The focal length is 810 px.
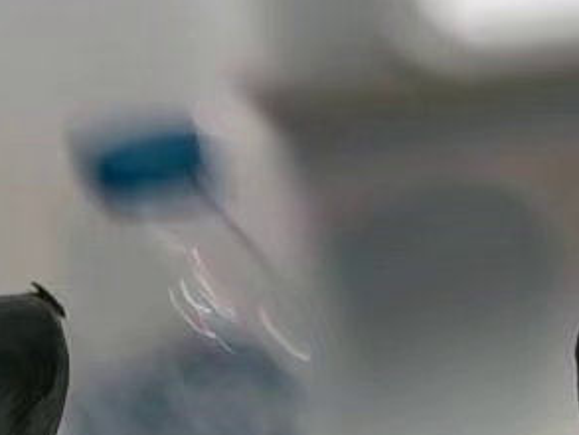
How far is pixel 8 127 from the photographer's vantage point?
8.80 inches

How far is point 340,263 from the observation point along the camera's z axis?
278mm

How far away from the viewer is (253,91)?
0.812ft

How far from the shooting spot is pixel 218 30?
239 millimetres

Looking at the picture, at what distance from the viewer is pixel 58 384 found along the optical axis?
9.4 centimetres

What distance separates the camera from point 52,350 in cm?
8.9

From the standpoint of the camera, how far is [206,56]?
240mm

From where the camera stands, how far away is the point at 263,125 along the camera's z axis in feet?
0.827
